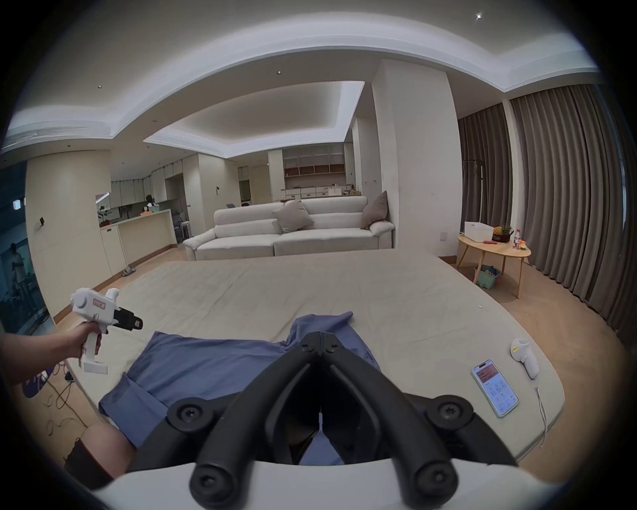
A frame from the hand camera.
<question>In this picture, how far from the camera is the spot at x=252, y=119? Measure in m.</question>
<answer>3.30</answer>
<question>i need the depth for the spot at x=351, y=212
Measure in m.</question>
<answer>2.48</answer>
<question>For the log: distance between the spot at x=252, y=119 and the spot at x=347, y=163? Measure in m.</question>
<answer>3.09</answer>
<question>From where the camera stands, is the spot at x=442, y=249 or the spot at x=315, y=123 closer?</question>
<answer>spot at x=442, y=249</answer>
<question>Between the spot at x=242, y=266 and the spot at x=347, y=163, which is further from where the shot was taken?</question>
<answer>spot at x=347, y=163</answer>
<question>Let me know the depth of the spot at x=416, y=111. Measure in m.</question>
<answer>1.37</answer>
